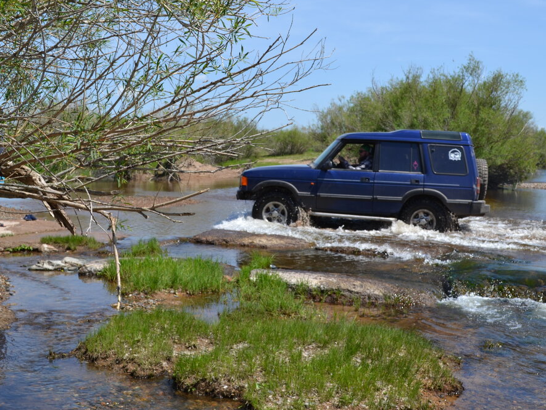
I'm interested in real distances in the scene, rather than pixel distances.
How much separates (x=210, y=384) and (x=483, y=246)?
28.0ft

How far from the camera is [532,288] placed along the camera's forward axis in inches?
375

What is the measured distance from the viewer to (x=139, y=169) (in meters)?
4.54

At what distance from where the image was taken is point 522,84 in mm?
30101

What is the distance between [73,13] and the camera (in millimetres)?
4243

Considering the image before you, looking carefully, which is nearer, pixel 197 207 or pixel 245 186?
pixel 245 186

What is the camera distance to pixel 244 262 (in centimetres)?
1138

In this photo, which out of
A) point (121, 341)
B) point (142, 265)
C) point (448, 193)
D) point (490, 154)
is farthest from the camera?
point (490, 154)

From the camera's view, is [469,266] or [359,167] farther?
[359,167]

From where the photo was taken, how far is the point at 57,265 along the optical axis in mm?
10464

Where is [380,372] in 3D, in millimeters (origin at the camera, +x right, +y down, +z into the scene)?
(927, 1439, 5747)

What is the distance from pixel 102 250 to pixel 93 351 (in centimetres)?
610

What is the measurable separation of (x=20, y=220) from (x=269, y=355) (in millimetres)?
11945

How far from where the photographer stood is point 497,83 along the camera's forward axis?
98.6 ft

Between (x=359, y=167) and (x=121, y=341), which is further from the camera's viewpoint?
(x=359, y=167)

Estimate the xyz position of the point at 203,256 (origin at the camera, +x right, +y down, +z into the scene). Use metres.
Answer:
(-1.22, 0.91, 11.75)

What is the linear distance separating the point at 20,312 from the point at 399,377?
463cm

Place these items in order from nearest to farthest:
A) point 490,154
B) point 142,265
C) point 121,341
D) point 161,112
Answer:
point 161,112
point 121,341
point 142,265
point 490,154

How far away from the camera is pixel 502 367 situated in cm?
644

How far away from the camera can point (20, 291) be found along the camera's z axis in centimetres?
897

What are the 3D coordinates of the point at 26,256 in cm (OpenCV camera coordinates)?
(-424, 89, 1155)

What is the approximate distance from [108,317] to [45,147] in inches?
163

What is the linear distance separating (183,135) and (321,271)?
6037mm
